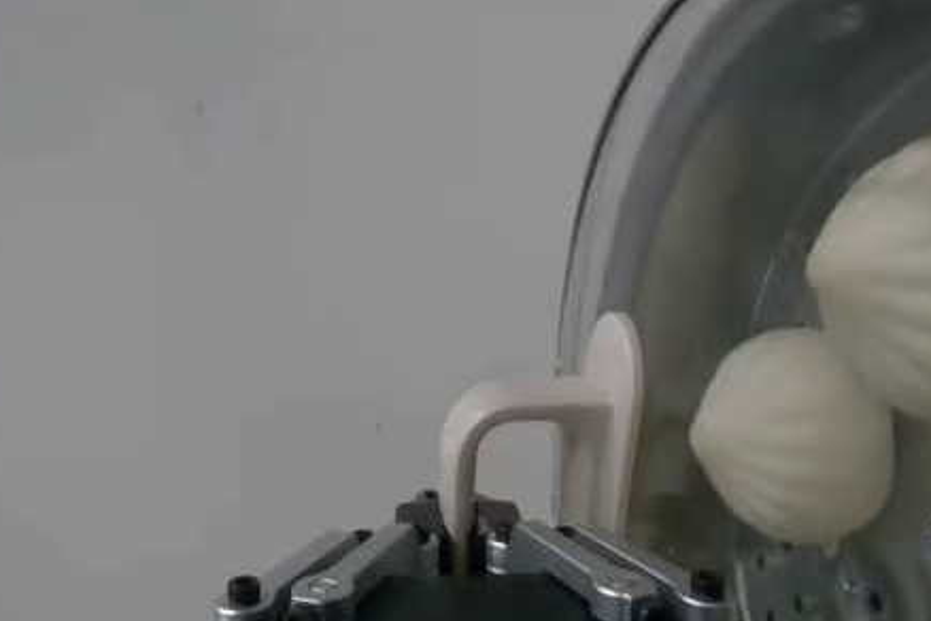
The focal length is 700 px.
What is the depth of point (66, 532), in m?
0.543
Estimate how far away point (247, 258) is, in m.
0.507
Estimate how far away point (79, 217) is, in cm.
50.0
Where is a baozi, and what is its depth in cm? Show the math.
Pixel: (787, 434)
Opposite edges: (723, 362), (866, 522)
Size in the image = √((866 - 723)² + (522 - 362)²) = 215 px
Physical size ≈ 7.3 cm
Depth = focal length · physical size / size in the image = 700 · 7.3 / 215 = 23.8 cm
